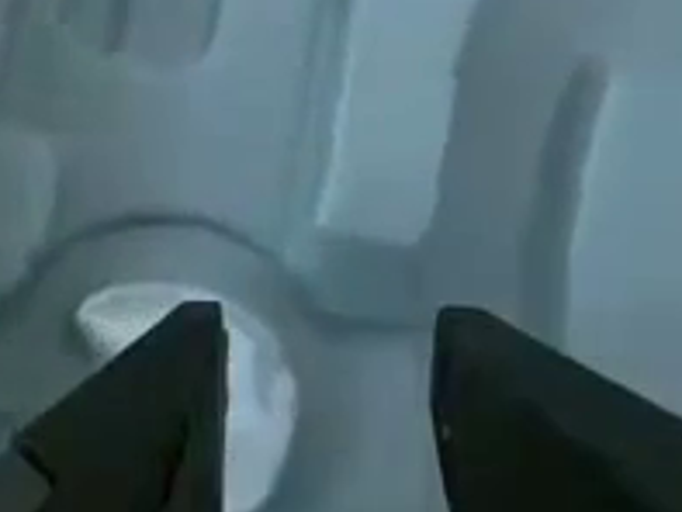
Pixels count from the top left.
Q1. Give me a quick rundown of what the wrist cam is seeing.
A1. Two dark gripper fingers are at the bottom, apart, over a pale blue-grey molded surface. The surface has grooves, ridges and a curved outline around a bright white patch on the left. The image is soft and low on detail.

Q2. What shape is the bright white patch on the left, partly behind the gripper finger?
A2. Rounded, roughly oval

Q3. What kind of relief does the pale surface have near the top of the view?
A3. Molded grooves and raised ridges

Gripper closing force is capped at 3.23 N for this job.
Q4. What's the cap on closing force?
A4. Closing force is capped at 3.23 N.

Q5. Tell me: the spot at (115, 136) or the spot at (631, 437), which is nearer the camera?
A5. Should be the spot at (631, 437).

